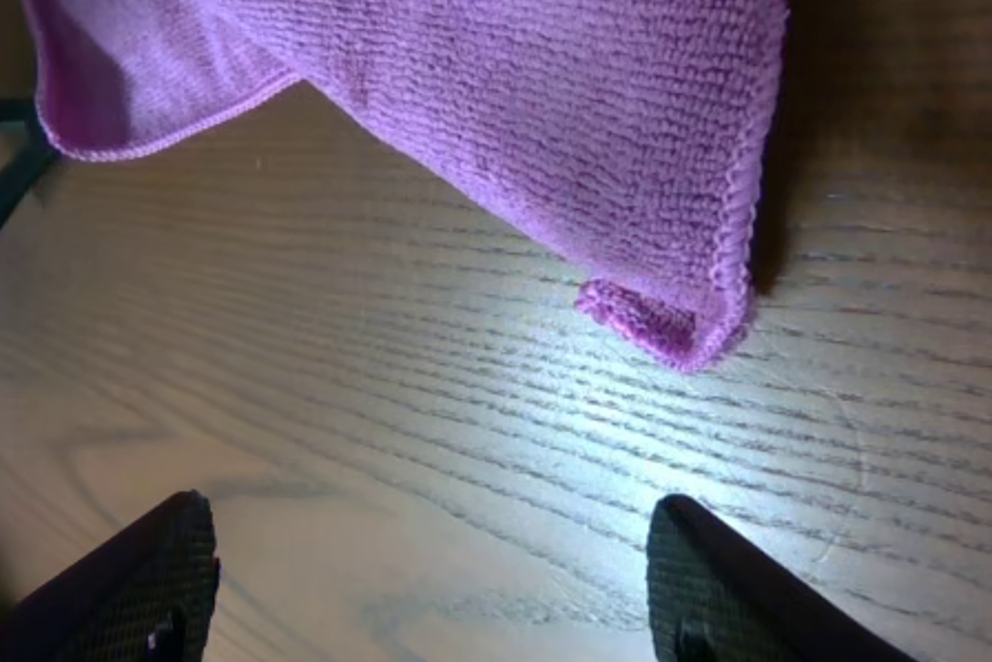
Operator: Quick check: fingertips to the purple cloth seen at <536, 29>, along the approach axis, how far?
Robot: About 2.7 inches.
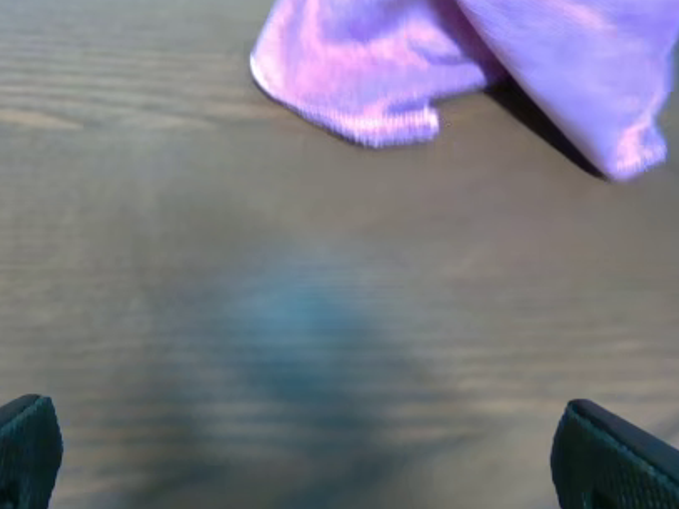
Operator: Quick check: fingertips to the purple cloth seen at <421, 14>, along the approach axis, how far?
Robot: About 10.1 inches.
